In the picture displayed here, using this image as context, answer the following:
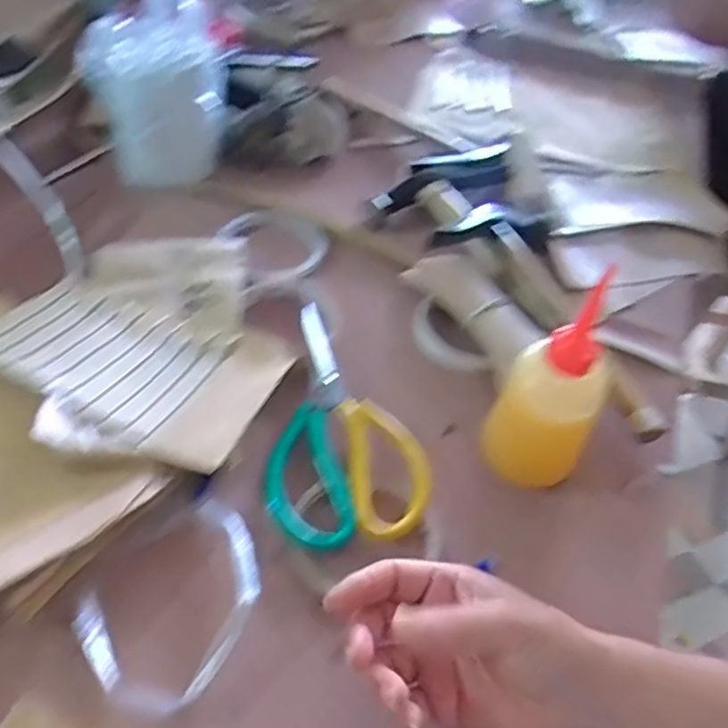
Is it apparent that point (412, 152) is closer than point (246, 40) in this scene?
Yes

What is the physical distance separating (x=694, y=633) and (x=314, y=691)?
966 millimetres

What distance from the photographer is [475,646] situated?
0.977 feet

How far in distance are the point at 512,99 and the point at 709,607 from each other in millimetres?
874

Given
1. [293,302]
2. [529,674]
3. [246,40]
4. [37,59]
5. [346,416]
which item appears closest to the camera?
[529,674]

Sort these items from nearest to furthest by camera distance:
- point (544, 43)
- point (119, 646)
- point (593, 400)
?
point (119, 646) < point (593, 400) < point (544, 43)

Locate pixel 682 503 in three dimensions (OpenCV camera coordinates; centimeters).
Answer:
(57.5, 25.2, 118.8)

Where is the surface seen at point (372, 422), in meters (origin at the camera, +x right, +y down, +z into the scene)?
(0.006, 0.041, 0.460)

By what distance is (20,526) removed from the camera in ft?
1.21

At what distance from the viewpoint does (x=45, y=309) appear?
0.48m

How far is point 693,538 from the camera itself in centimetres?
117.4

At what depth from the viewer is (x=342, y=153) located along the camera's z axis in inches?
27.14

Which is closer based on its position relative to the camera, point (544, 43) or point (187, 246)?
point (187, 246)

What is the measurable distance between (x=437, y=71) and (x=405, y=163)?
0.25 m

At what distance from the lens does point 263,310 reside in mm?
519

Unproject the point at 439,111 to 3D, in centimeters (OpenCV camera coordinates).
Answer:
(8.8, -29.6, 77.0)

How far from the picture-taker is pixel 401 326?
0.54 m

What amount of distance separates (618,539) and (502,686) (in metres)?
0.16

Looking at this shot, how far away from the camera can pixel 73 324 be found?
48.1cm

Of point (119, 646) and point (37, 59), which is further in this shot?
point (37, 59)

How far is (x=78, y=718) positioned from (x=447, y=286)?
0.38 metres

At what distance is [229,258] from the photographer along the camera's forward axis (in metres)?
0.55
